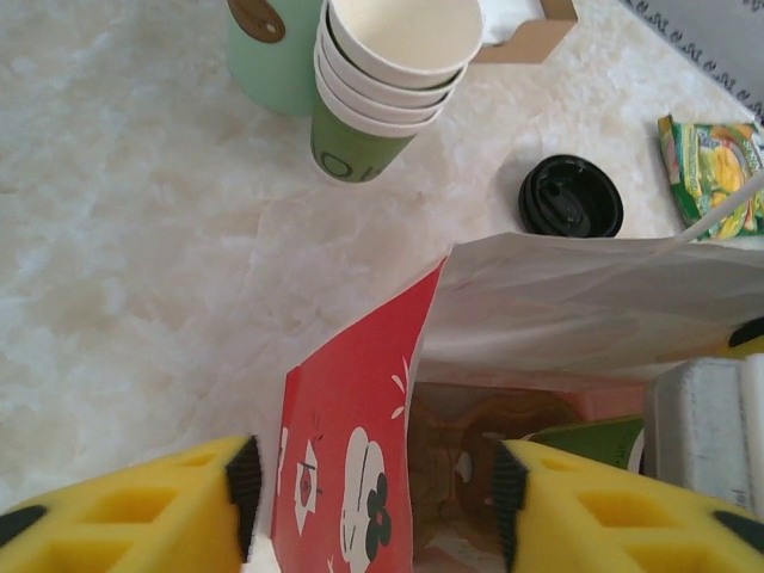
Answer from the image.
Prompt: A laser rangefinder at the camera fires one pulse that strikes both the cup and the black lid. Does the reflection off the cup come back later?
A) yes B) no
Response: B) no

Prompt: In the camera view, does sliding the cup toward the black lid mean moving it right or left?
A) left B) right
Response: B) right

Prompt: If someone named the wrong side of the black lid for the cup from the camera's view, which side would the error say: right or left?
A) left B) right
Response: B) right

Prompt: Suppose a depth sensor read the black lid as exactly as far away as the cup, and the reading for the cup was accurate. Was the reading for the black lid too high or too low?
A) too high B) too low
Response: B) too low

